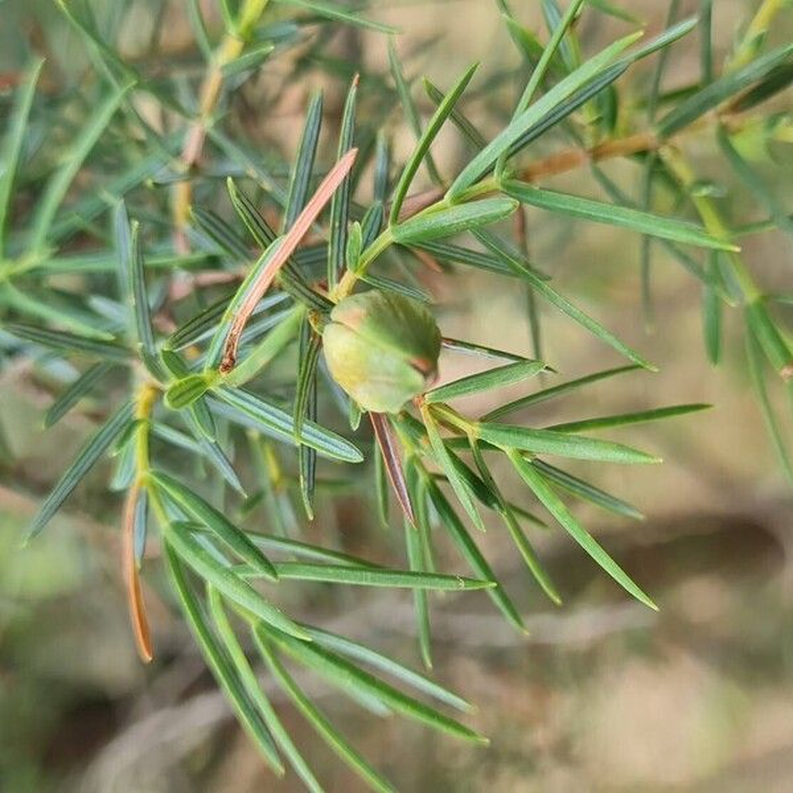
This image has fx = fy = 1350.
Please tell me the depth of the needle-like leaf located at (222, 664) as seen from the camera. Use inches. Number only.
4.0
How long is it, the needle-like leaf located at (222, 664) in inches? Number only.
0.8
